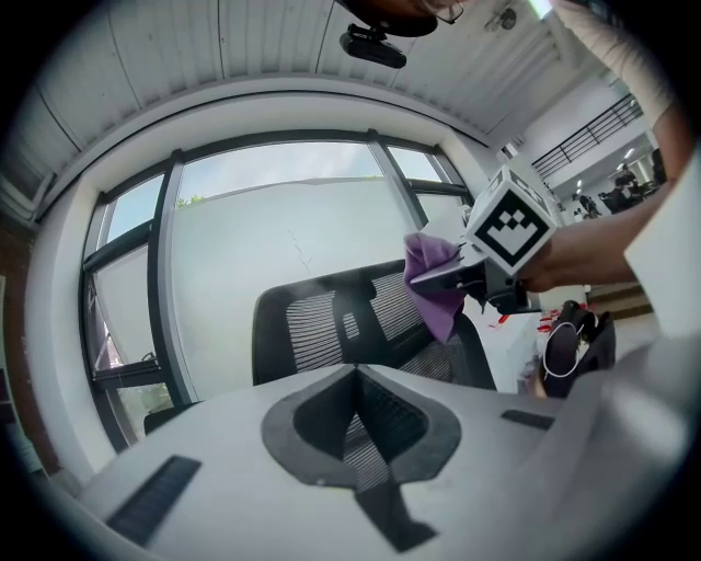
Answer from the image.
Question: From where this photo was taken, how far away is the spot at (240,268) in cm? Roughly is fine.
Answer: 80 centimeters.

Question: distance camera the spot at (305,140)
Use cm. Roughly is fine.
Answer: 111 centimeters.

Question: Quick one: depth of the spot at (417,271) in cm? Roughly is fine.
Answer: 24 centimeters.

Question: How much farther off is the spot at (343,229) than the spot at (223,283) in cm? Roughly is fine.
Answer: 26 centimeters.

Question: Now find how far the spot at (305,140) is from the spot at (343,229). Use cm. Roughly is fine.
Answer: 92 centimeters.

